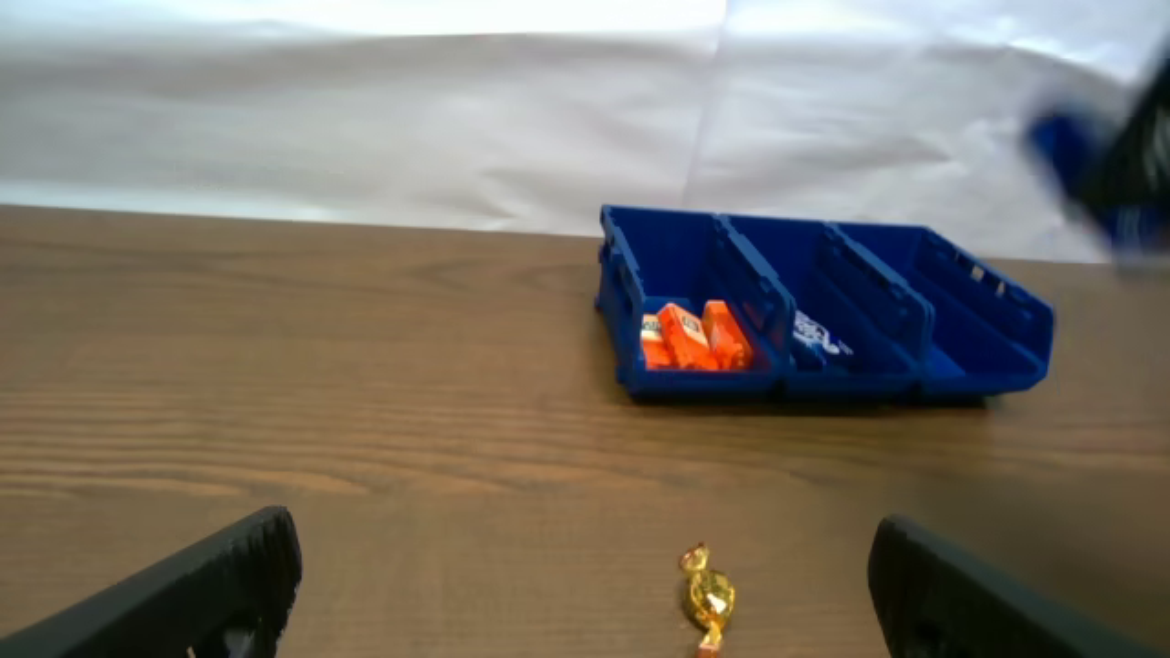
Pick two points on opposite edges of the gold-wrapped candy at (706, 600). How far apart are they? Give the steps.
Physical size ≈ 2.2 cm
Opposite edges: (684, 603), (733, 597)
Size in the image = √((733 − 684)² + (603 − 597)²) = 49 px
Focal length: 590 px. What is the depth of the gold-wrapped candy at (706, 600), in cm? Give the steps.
Distance from the camera = focal length × physical size / size in the image = 590 × 2.2 / 49 = 26.5 cm
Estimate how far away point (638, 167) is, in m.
0.60
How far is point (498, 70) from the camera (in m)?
0.54
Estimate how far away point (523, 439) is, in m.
0.35
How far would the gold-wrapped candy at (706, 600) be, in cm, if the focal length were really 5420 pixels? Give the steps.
Distance from the camera = focal length × physical size / size in the image = 5420 × 2.2 / 49 = 243.3 cm
